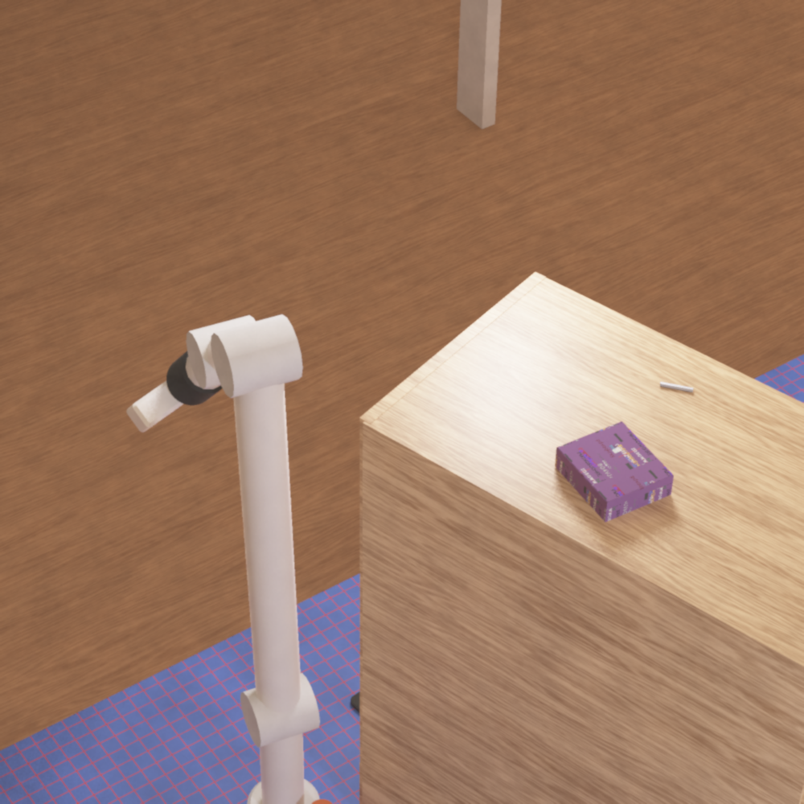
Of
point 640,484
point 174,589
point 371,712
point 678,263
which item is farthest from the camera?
point 678,263

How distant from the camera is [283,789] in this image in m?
2.383

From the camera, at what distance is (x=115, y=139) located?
15.347 ft

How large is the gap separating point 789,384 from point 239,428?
4.042 ft

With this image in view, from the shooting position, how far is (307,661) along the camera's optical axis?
104.04 inches

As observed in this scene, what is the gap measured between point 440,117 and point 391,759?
2.629 meters

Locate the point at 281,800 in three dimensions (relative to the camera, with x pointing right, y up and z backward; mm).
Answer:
(-137, -456, -2396)

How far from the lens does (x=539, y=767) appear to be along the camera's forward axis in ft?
7.106

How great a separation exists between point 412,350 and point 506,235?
42.8 centimetres

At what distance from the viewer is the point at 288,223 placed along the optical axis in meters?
4.459

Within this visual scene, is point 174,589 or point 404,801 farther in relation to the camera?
point 174,589

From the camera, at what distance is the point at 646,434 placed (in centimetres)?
203.3

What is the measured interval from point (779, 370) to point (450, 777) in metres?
1.034

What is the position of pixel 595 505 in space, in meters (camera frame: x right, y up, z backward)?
(0.180, -0.096, -1.948)

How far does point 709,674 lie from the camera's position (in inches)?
75.03

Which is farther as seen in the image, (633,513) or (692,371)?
(692,371)

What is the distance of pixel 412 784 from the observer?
2347mm
